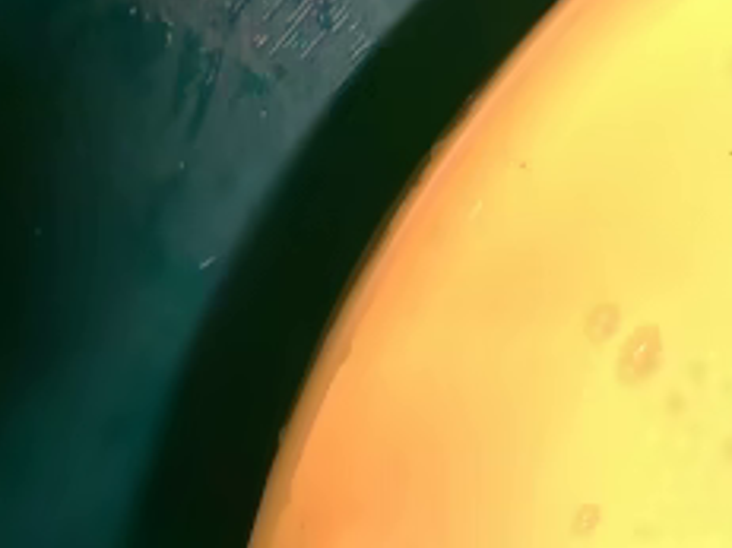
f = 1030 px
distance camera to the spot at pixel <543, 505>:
11 cm
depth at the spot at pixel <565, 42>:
10 cm
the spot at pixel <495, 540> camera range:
11 cm
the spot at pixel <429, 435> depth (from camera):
10 cm
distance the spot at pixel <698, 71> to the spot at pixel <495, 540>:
5 cm
